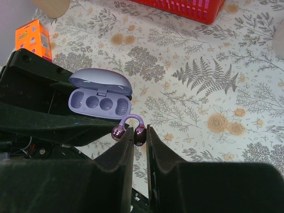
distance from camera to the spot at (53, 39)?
About 591mm
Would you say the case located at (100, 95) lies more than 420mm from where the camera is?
No
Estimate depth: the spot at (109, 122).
About 178mm
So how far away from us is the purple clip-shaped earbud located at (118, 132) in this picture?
About 145mm
